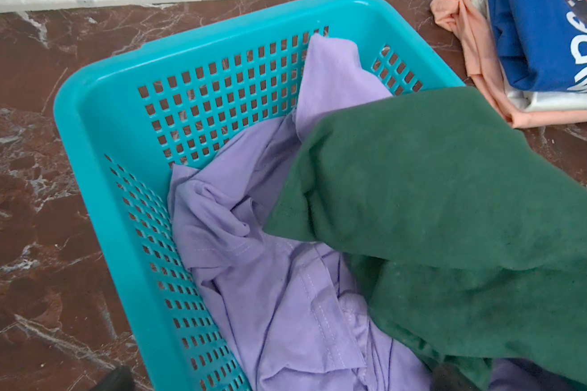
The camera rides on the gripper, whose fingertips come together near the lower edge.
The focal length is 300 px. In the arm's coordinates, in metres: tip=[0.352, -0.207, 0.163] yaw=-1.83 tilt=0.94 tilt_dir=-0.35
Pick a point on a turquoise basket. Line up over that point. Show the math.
Turquoise basket: pixel (152, 108)
Where the gripper would land: (257, 380)
Offset right in the picture: about -0.086 m
Offset up in the picture: about 0.169 m
Picture right, in the arm's axes = (cos(yaw), sin(yaw)) = (cos(-1.83), sin(-1.83)) = (-0.256, -0.967)
Picture up, in the arm's axes = (-sin(yaw), cos(yaw)) = (0.967, -0.256)
Move = offset right * picture right + offset up * picture up = -0.086 * (-0.256, -0.967) + 0.169 * (0.967, -0.256) = (0.185, 0.040) m
New position = tip + move = (0.352, -0.207) + (0.185, 0.040) = (0.537, -0.167) m
Distance to move = sqrt(0.185^2 + 0.040^2) = 0.189 m
Lined up already (within 0.02 m)? 0.189 >= 0.02, so no
